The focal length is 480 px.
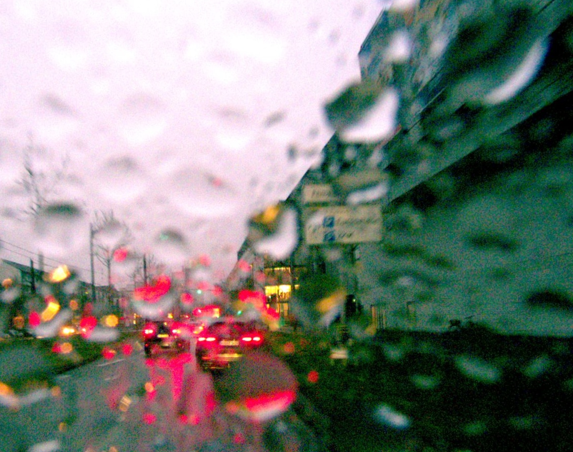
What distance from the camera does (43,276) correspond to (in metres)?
16.6

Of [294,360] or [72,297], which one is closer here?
[294,360]

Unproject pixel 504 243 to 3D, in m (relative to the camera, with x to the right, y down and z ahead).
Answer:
(10.10, 1.03, 25.69)

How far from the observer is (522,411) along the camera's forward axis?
6.34 meters

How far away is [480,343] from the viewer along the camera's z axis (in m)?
21.8

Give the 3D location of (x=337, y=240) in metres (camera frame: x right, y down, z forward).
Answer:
(1.18, 0.40, 12.78)

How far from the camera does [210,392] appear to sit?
460 inches

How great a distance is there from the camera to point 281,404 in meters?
11.8

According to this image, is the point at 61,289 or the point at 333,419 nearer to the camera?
the point at 333,419

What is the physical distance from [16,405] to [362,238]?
896 cm

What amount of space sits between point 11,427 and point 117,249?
82.7 ft

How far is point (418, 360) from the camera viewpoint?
42.0ft

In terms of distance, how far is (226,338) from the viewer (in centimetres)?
1204

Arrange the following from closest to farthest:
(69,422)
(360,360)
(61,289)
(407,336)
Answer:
(69,422)
(407,336)
(360,360)
(61,289)

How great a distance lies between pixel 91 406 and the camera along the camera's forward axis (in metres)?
7.71

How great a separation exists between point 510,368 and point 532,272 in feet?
44.6

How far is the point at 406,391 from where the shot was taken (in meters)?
8.34

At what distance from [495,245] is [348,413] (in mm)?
21797

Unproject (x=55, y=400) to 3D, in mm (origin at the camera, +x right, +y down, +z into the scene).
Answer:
(-4457, 3245, 8312)

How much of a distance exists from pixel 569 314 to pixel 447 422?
703 inches

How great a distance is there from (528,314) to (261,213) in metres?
16.3

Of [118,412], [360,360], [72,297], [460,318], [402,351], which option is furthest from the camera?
[72,297]

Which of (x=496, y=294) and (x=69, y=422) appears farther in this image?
(x=496, y=294)
